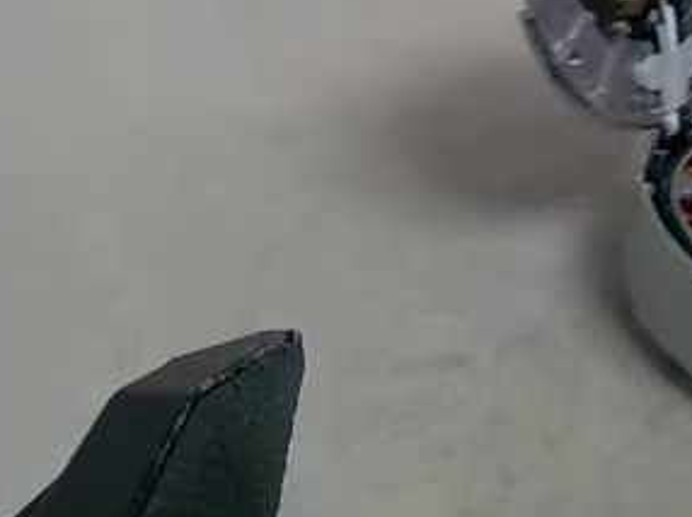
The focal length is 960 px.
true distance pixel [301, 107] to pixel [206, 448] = 181 millimeters.
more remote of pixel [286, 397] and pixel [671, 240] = Pixel [671, 240].
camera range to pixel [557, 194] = 227 millimeters.
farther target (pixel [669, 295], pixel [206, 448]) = Pixel [669, 295].
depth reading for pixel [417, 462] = 167 millimeters.
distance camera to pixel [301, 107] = 252 millimeters.
